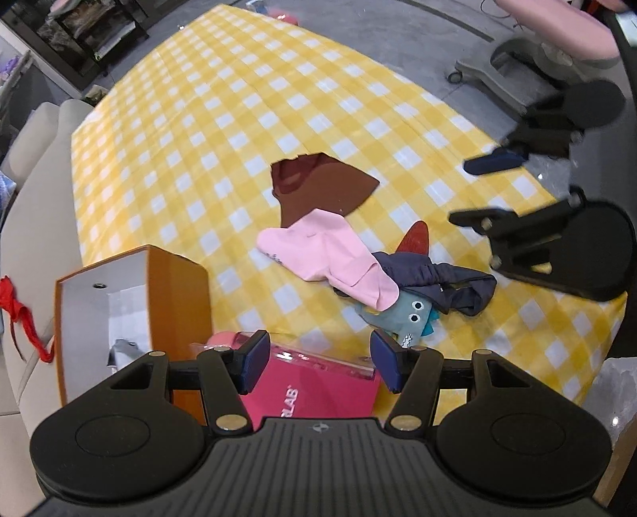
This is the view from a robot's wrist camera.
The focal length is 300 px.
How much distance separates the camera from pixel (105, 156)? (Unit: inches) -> 19.8
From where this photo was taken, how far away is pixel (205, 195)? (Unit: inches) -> 16.0
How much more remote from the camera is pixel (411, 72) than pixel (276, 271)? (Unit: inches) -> 20.4
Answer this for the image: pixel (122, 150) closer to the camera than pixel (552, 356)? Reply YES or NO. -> NO
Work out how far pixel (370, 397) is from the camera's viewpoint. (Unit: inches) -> 7.7
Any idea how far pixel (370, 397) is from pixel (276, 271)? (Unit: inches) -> 8.0
